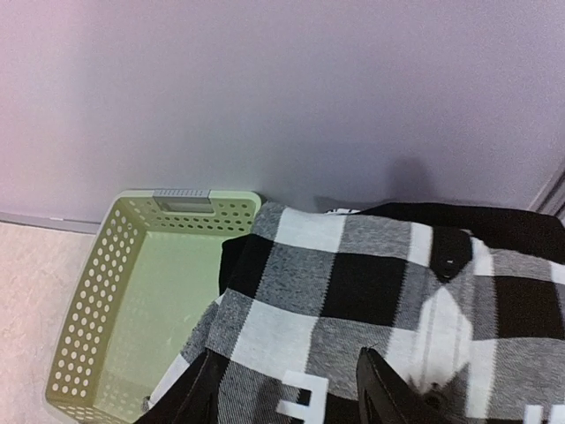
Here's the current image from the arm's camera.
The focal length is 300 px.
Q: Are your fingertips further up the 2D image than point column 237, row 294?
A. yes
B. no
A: B
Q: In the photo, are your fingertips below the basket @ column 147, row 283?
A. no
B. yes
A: B
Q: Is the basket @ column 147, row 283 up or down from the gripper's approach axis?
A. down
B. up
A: A
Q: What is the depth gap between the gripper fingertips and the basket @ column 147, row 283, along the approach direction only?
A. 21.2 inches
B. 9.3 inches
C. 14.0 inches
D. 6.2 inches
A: B
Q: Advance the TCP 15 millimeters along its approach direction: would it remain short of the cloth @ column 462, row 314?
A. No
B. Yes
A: B
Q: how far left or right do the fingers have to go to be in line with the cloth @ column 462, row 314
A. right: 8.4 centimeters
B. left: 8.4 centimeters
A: A
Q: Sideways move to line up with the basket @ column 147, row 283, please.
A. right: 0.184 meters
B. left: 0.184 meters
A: B
